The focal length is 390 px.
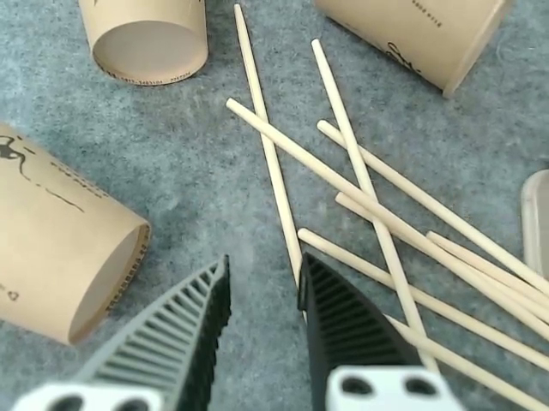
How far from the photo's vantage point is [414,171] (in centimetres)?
19.1

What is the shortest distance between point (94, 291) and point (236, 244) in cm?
6.4

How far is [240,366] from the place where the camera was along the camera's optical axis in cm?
16.7

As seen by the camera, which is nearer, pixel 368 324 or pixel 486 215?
pixel 368 324

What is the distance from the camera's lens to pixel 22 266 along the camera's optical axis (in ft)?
0.398

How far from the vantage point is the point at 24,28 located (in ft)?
0.715

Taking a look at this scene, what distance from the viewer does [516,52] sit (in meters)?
0.210

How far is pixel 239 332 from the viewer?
0.557 ft

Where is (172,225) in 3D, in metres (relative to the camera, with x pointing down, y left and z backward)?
(0.009, 0.048, -0.184)

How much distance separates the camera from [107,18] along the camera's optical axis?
16.1cm

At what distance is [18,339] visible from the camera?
169 millimetres

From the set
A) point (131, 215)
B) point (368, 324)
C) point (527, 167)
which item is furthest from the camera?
point (527, 167)

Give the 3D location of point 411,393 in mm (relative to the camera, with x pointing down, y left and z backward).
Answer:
(35, -26, -72)

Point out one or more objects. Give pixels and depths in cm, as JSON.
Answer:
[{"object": "chopstick", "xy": [265, 145], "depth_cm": 19.3}]

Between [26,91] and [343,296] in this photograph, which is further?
[26,91]

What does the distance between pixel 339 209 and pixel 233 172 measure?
2.15 inches

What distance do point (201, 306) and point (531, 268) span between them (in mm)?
150

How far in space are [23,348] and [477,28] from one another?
0.230 m
